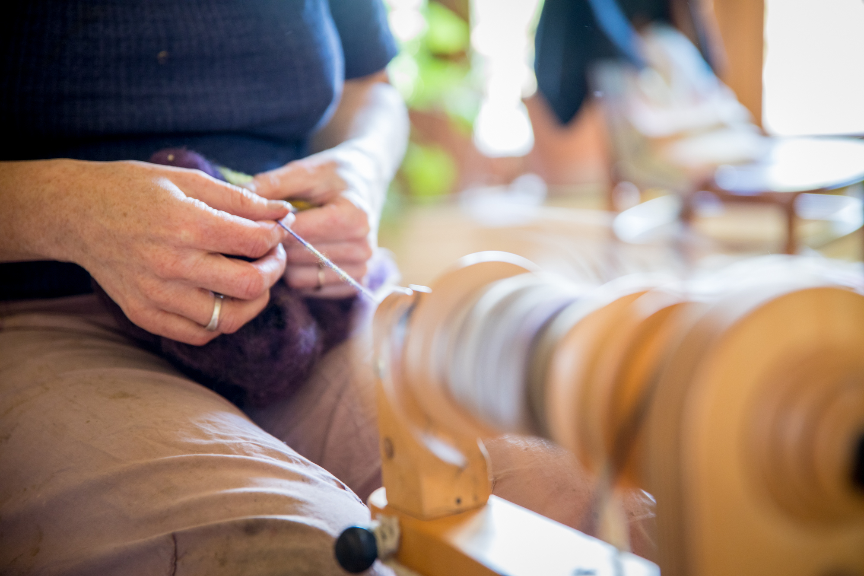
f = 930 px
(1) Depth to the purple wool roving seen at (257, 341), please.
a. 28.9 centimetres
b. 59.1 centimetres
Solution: b
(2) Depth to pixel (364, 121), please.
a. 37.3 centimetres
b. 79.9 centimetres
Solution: b
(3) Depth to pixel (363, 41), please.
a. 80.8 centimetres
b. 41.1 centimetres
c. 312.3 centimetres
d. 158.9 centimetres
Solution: a
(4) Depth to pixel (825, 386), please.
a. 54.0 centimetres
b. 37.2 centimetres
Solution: b
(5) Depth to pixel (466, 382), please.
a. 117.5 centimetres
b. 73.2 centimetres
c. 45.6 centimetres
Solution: c
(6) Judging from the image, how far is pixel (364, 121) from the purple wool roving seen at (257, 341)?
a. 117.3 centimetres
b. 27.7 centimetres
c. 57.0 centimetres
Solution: b
